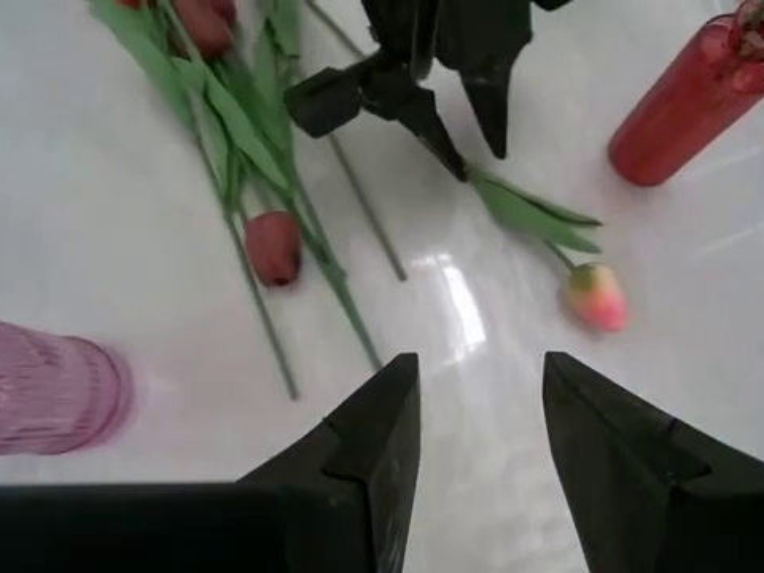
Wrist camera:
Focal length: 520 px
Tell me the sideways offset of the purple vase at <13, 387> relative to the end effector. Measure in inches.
7.4 inches to the left
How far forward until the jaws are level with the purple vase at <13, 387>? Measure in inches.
~3.5 inches
